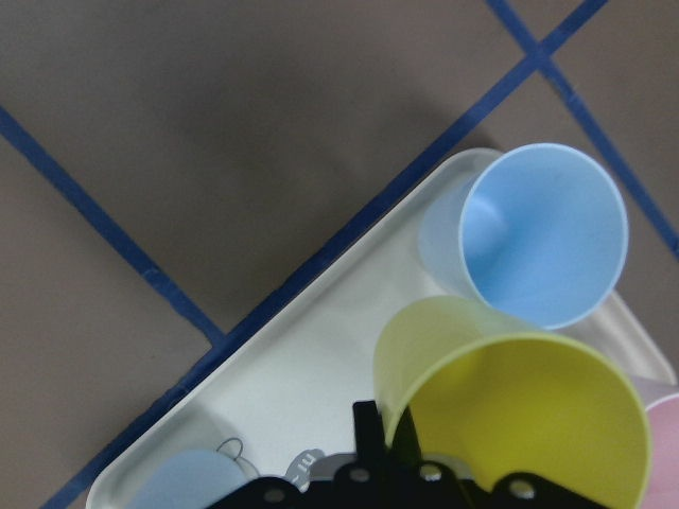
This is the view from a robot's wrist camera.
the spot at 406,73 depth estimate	30.8 cm.
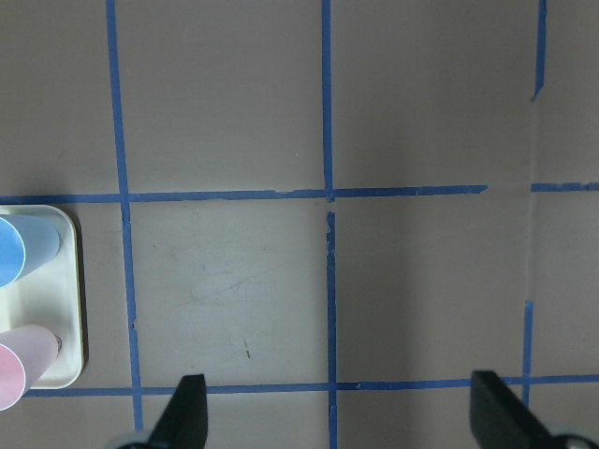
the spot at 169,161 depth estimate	49.9 cm.
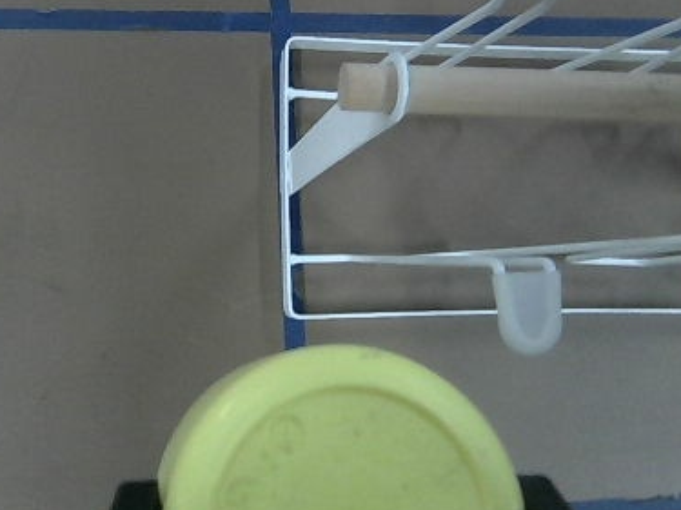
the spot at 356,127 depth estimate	26.4 cm.
